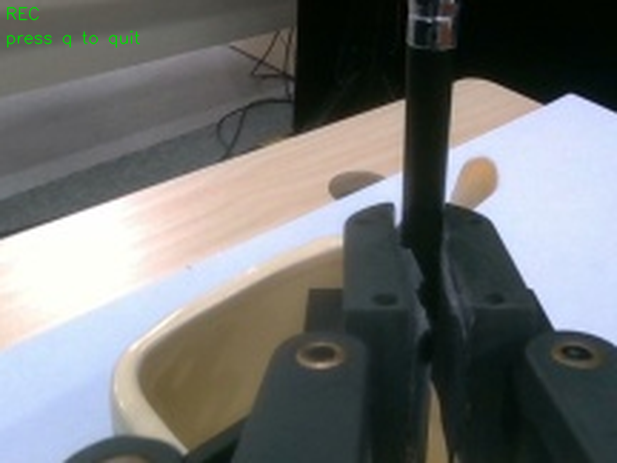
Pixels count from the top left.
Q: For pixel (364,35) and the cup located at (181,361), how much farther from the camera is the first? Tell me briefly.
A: Looks like 1272 millimeters.
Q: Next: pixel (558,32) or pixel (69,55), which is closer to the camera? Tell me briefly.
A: Pixel (558,32).
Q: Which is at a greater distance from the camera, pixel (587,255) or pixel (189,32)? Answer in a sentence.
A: Pixel (189,32) is the more distant one.
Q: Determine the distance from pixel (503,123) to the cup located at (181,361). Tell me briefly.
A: Around 439 millimeters, point to point.
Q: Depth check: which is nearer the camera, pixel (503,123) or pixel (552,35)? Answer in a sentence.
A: Pixel (503,123) is closer to the camera.
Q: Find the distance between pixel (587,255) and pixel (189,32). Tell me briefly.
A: About 1385 millimeters, straight-line.
